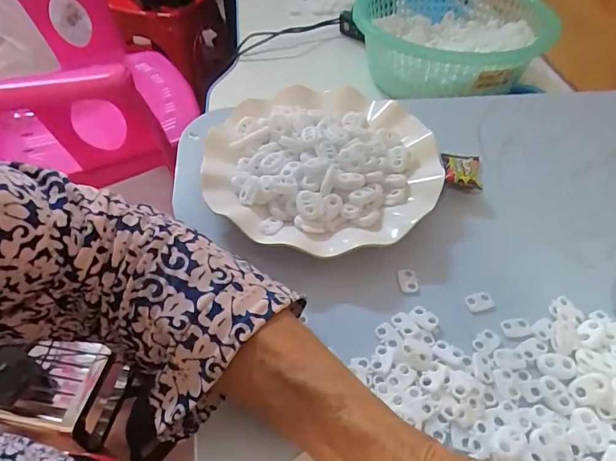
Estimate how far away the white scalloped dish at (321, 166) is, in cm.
35.9
